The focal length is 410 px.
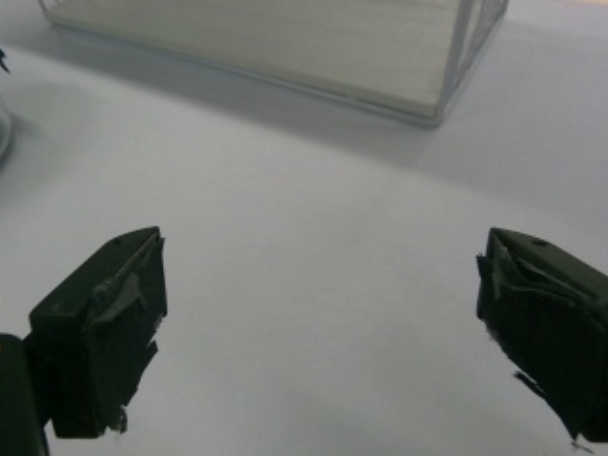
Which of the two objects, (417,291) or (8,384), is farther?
(417,291)

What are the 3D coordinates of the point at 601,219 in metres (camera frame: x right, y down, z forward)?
(0.151, -0.004, 0.215)

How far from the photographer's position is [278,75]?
30.0 centimetres

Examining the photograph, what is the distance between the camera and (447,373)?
17.2 centimetres

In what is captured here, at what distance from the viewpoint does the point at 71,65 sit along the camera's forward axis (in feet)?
1.142

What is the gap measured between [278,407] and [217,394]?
2.6 centimetres

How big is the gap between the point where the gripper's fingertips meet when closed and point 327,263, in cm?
9.7

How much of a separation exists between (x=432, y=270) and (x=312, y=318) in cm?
6.3

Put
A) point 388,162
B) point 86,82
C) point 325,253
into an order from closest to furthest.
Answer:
point 325,253 → point 388,162 → point 86,82

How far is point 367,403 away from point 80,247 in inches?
6.69

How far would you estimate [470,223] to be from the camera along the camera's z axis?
0.716 ft

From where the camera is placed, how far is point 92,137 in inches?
11.14

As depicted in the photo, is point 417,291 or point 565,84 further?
point 565,84

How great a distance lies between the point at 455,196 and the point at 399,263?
5.5cm

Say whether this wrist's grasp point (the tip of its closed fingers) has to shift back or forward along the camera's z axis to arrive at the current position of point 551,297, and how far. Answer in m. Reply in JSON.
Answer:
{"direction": "back", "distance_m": 0.038}

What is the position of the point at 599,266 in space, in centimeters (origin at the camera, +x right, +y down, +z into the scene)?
(13.8, 1.8, 19.8)

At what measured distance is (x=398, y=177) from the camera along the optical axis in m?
0.241

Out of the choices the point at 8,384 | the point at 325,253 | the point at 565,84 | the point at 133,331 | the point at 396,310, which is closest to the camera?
the point at 8,384

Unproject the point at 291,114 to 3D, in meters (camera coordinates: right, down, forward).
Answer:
(-0.009, -0.078, 0.283)

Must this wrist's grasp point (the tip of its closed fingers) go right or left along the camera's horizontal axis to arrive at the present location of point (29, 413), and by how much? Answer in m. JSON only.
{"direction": "left", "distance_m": 0.038}

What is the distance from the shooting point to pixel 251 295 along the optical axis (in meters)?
0.200

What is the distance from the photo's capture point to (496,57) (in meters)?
0.309

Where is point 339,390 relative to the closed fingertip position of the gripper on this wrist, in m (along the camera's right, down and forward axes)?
(0.010, 0.060, 0.058)

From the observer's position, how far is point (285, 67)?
0.970ft

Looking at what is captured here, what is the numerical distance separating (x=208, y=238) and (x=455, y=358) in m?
0.134

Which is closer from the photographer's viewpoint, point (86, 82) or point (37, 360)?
point (37, 360)

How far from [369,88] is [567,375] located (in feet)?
0.754
